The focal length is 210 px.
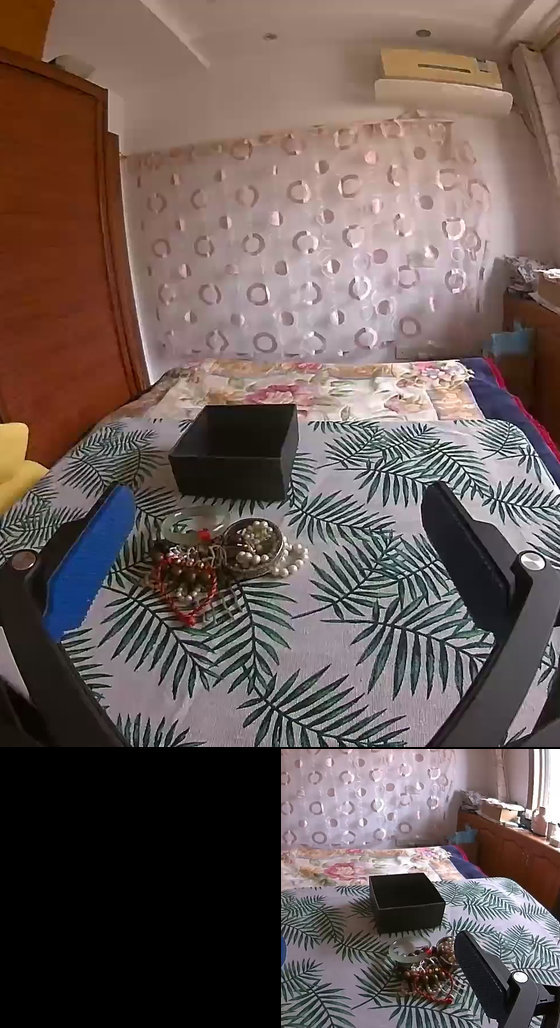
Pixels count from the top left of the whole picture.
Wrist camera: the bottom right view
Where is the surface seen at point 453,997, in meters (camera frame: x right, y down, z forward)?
(0.056, 0.159, 0.277)

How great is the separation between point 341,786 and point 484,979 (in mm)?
2200

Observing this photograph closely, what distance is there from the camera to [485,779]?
230.9 cm

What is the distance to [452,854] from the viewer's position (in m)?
1.602

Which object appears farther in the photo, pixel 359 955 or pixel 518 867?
pixel 518 867

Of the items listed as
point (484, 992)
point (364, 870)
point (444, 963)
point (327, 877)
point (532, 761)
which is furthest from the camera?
point (532, 761)

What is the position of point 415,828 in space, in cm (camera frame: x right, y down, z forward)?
(-4.2, -67.1, 229.9)

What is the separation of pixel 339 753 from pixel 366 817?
29.67 inches

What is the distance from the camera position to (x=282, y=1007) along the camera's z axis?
8.16 inches

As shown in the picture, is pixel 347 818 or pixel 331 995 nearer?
pixel 331 995

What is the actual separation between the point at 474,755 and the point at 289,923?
2.627 metres

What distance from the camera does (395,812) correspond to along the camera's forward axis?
7.091 ft

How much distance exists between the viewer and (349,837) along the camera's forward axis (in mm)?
2118

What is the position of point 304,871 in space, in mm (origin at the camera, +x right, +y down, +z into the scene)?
(-694, -99, 1119)

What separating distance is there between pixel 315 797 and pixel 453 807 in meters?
1.565

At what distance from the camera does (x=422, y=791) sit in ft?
6.993

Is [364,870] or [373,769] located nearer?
[364,870]

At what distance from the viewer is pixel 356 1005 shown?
0.244 m

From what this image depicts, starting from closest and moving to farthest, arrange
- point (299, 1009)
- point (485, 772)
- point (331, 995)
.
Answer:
point (299, 1009) < point (331, 995) < point (485, 772)

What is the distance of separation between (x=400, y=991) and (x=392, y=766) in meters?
2.166

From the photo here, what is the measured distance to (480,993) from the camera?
85 millimetres

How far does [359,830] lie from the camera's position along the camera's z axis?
212.3 cm

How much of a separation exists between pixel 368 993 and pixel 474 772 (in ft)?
8.596
